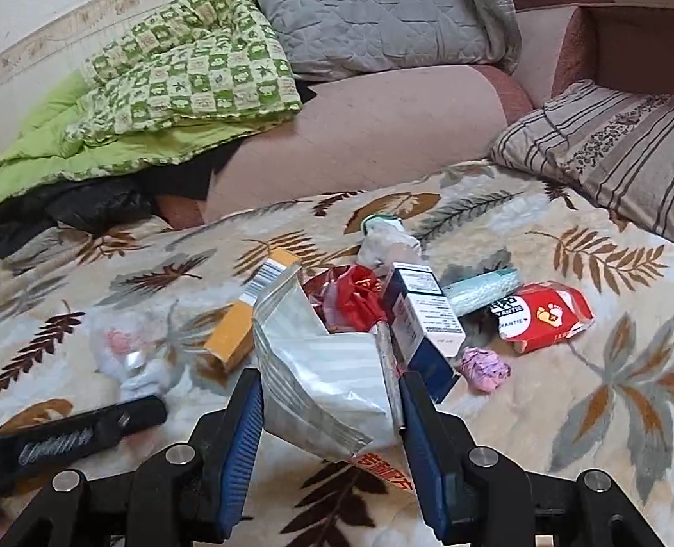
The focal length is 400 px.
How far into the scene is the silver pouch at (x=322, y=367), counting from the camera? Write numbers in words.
eleven centimetres
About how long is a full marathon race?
A marathon is about 42.2 kilometres long.
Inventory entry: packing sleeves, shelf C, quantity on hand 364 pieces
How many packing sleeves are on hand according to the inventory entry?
364 pieces
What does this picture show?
A black and blue gripper holds a crumpled silvery wrapper above a leaf-patterned cover scattered with small boxes and other packaging.
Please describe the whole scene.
A two-jawed gripper reaches over a cream cover with a brown and grey leaf pattern, where small boxes, wrappers and crumpled bits of packaging lie in a loose pile. Behind it are a pinkish padded piece of furniture, a bunched green patterned quilt, a grey quilted item and a striped pillow.
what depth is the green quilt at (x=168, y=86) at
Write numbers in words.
sixty-one centimetres
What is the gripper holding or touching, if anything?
A crumpled silvery wrapper
